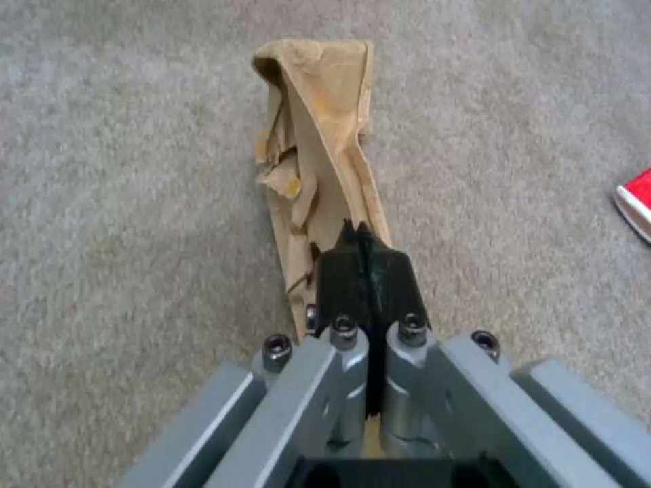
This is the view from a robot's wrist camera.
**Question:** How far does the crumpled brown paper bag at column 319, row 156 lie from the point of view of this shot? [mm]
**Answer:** 161 millimeters

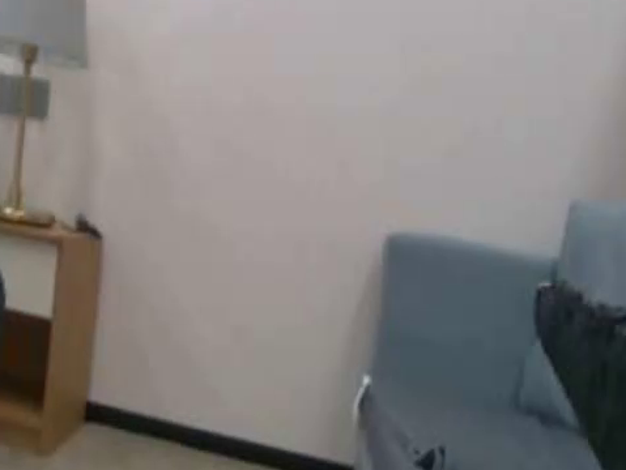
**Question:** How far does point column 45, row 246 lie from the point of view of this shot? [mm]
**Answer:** 1549 millimeters

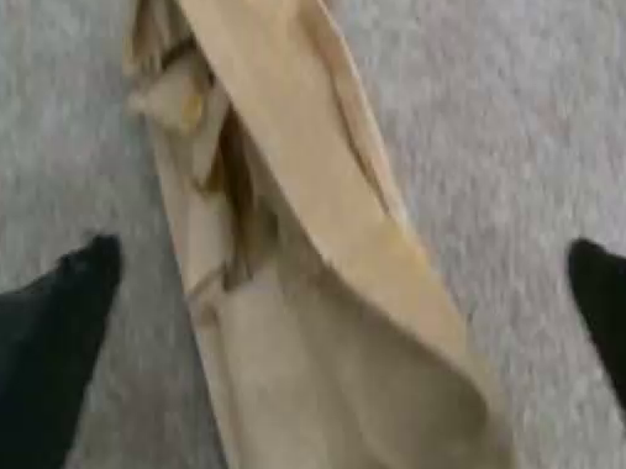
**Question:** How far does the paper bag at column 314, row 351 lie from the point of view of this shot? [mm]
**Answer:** 140 millimeters

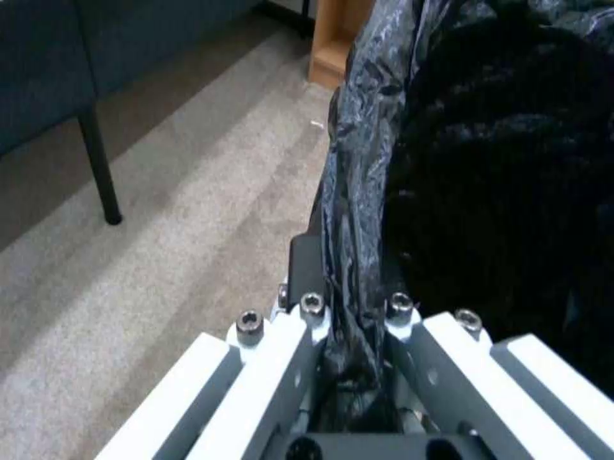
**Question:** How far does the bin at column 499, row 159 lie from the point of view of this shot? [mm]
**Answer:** 199 millimeters

